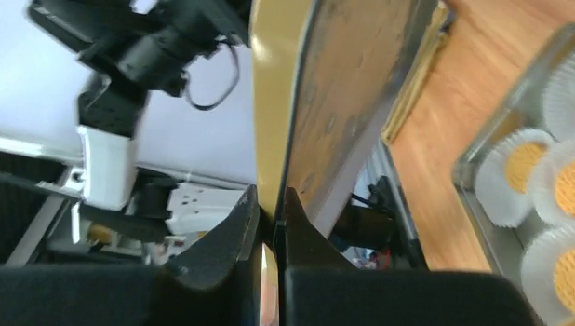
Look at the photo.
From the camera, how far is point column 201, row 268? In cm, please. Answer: Around 7.4 cm
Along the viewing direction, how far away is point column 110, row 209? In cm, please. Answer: Around 55.6 cm
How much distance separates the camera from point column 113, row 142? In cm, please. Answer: Around 44.7 cm
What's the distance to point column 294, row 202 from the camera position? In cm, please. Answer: Around 11.9 cm
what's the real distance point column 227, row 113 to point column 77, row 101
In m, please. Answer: Around 0.468 m
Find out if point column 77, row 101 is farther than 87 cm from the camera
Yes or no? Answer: No
